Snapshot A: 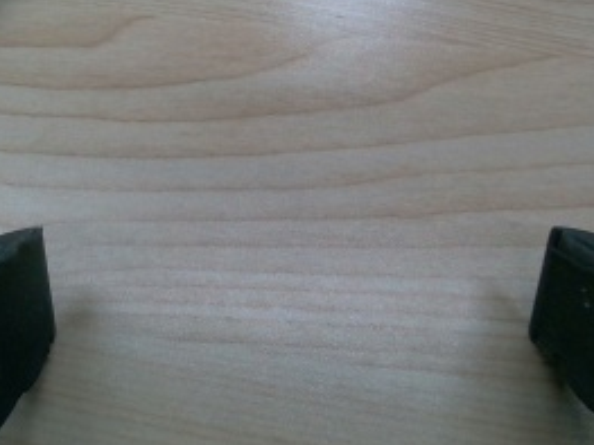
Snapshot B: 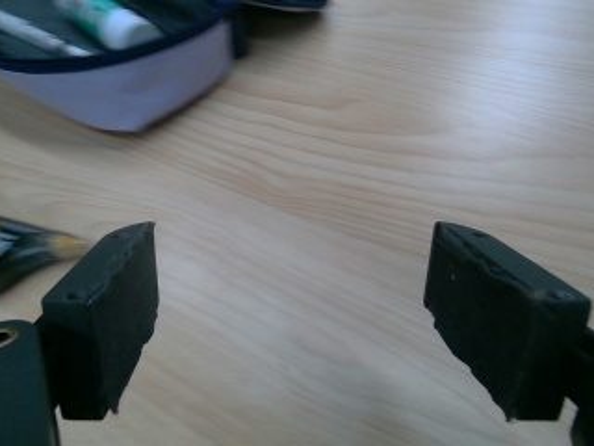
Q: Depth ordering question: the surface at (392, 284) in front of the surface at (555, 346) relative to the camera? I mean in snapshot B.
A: No.
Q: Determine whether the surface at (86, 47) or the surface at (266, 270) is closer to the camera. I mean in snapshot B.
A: The surface at (266, 270).
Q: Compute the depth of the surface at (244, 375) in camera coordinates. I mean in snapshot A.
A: Approx. 0.093 meters.
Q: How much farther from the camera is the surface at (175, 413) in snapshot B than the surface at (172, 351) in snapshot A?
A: 0.037 meters.
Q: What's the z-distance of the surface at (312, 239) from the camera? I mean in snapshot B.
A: Approx. 0.171 meters.
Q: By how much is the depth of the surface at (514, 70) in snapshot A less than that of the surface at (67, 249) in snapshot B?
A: 0.028 meters.
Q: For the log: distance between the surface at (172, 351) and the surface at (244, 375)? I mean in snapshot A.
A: Approx. 0.015 meters.
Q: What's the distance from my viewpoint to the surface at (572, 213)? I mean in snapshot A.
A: Approx. 0.115 meters.
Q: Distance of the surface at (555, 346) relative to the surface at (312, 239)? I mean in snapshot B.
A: Approx. 0.108 meters.
